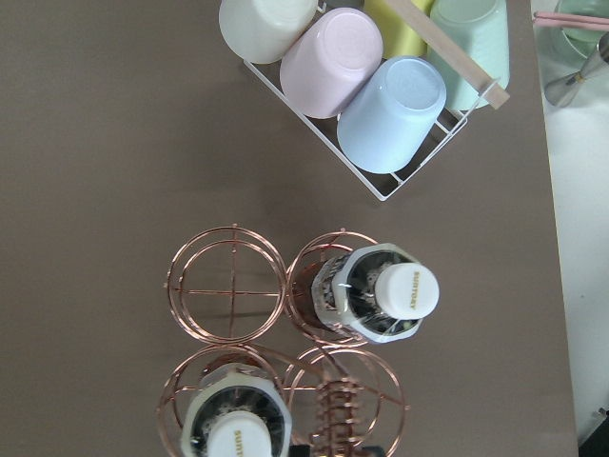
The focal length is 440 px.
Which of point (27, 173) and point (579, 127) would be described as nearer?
point (27, 173)

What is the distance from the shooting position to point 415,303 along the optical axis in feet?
0.921

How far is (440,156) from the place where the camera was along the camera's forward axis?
475 millimetres

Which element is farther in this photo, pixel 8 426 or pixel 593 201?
pixel 593 201

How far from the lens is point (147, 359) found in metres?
0.438

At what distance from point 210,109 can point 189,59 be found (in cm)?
6.1

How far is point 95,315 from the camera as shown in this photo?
442 mm

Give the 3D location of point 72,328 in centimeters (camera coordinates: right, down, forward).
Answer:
(-23.1, 9.7, 44.0)

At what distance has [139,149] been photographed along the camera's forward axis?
46.7 cm

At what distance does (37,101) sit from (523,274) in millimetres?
545

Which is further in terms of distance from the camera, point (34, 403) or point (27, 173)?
point (27, 173)

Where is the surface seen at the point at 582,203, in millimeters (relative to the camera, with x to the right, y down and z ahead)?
(367, -37, 583)

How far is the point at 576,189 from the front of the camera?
0.588 meters

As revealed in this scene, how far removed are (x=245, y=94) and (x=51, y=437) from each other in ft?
1.293

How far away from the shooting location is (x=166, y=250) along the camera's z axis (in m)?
0.454

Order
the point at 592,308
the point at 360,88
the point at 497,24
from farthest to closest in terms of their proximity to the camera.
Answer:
the point at 592,308 > the point at 497,24 > the point at 360,88

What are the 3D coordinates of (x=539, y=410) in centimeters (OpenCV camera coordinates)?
(23.4, 18.0, 44.2)

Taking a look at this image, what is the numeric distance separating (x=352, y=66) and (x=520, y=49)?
286 millimetres

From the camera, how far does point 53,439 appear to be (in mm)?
425

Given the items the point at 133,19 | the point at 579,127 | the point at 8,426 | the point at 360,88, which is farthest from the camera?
the point at 579,127

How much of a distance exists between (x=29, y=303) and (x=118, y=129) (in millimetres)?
198

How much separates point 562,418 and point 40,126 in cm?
61.6

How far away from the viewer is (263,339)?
444mm
